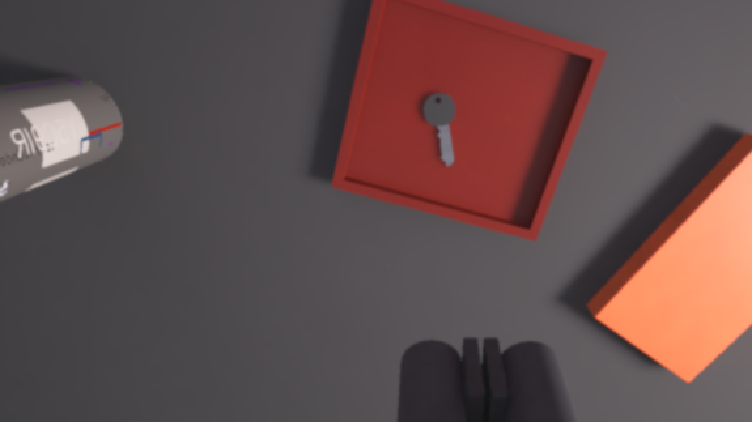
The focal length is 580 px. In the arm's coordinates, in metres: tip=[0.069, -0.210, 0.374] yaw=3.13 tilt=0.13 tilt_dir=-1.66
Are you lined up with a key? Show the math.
Key: pixel (441, 120)
Where the gripper would land: (434, 129)
Error right in the picture ≈ 0.004 m
Error up in the picture ≈ 0.006 m
Picture right, in the arm's axes = (cos(yaw), sin(yaw)) = (cos(3.13), sin(3.13)) = (-1.000, 0.012)
Picture up, in the arm's axes = (-sin(yaw), cos(yaw)) = (-0.012, -1.000)
Move = error right · picture right + error up · picture up = 0.004 · (-1.000, 0.012) + 0.006 · (-0.012, -1.000) = (-0.004, -0.006) m
New position = tip + move = (0.069, -0.210) + (-0.004, -0.006) = (0.065, -0.216) m
Length of the move = √((-0.004)² + (-0.006)²) = 0.007 m
Lined up (within 0.02 m)? 0.007 < 0.02, so yes
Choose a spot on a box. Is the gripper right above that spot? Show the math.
Box: pixel (719, 259)
Where the gripper would land: (434, 129)
Error right in the picture ≈ 0.194 m
Error up in the picture ≈ -0.082 m
Picture right, in the arm's axes = (cos(yaw), sin(yaw)) = (cos(3.13), sin(3.13)) = (-1.000, 0.012)
Picture up, in the arm's axes = (-sin(yaw), cos(yaw)) = (-0.012, -1.000)
Move = error right · picture right + error up · picture up = 0.194 · (-1.000, 0.012) + (-0.082) · (-0.012, -1.000) = (-0.193, 0.084) m
New position = tip + move = (0.069, -0.210) + (-0.193, 0.084) = (-0.124, -0.126) m
Length of the move = √((-0.193)² + 0.084²) = 0.210 m
Lined up (within 0.02 m)? 0.210 ≥ 0.02, so no
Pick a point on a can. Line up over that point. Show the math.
Can: pixel (52, 131)
Where the gripper would land: (434, 129)
Error right in the picture ≈ -0.201 m
Error up in the picture ≈ 0.010 m
Picture right, in the arm's axes = (cos(yaw), sin(yaw)) = (cos(3.13), sin(3.13)) = (-1.000, 0.012)
Picture up, in the arm's axes = (-sin(yaw), cos(yaw)) = (-0.012, -1.000)
Move = error right · picture right + error up · picture up = -0.201 · (-1.000, 0.012) + 0.010 · (-0.012, -1.000) = (0.201, -0.012) m
New position = tip + move = (0.069, -0.210) + (0.201, -0.012) = (0.270, -0.222) m
Length of the move = √(0.201² + (-0.012)²) = 0.201 m
Lined up already (within 0.02 m)? 0.201 ≥ 0.02, so no
